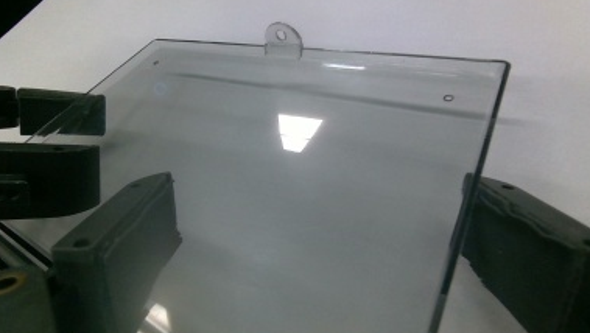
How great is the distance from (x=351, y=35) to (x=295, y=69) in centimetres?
3.5

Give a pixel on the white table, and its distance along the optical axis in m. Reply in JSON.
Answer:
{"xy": [425, 17], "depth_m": 0.172}

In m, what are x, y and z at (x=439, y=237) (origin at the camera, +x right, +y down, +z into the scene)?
(0.048, 0.023, 0.112)

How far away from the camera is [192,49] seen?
22.6 cm

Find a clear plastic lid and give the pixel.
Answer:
(307, 193)

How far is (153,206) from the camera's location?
0.077 m

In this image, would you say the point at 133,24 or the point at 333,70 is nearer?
the point at 333,70

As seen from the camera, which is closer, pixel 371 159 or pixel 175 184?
pixel 371 159

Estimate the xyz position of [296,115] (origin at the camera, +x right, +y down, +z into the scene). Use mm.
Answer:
(1, -24, 161)

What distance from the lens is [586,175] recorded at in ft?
0.359

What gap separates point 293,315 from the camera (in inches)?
4.41

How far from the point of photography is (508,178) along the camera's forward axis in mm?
116

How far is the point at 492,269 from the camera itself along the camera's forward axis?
3.09 inches

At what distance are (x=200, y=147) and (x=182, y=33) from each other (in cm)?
11.6

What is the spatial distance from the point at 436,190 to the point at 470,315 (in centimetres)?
3.9

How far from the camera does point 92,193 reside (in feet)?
0.316

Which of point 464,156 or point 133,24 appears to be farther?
point 133,24

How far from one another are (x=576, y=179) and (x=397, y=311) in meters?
0.071

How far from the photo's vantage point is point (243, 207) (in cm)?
13.6
